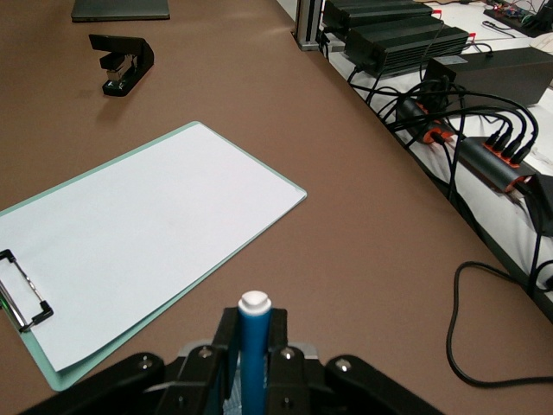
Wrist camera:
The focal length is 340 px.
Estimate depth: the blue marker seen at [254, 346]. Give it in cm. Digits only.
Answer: 14.5
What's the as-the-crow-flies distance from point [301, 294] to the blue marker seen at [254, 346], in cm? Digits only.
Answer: 18.2
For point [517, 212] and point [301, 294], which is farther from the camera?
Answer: point [517, 212]
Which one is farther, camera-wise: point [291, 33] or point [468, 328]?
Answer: point [291, 33]
